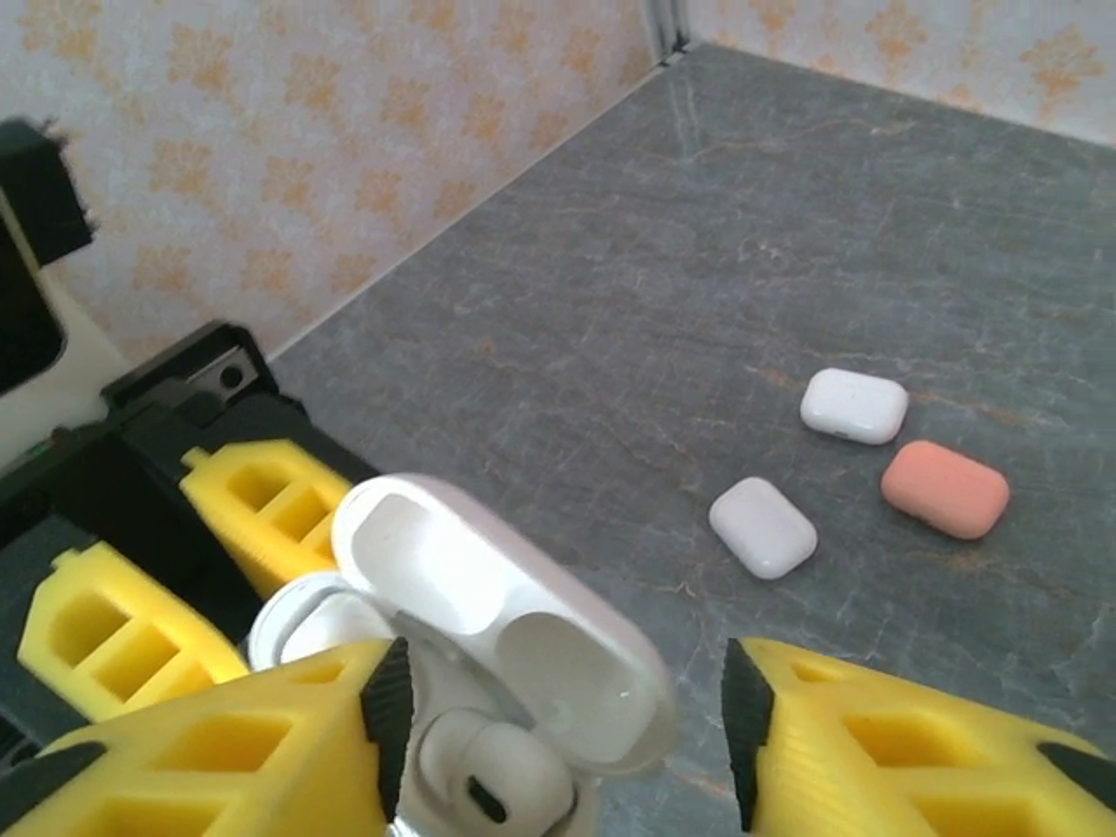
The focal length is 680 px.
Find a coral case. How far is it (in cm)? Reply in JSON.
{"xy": [945, 489], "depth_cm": 37.1}
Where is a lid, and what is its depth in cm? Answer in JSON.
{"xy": [523, 611], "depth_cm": 9.8}
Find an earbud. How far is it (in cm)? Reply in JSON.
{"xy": [489, 776], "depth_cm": 9.2}
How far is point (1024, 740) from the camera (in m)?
0.06
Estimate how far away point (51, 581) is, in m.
0.11
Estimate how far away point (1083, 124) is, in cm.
52.3
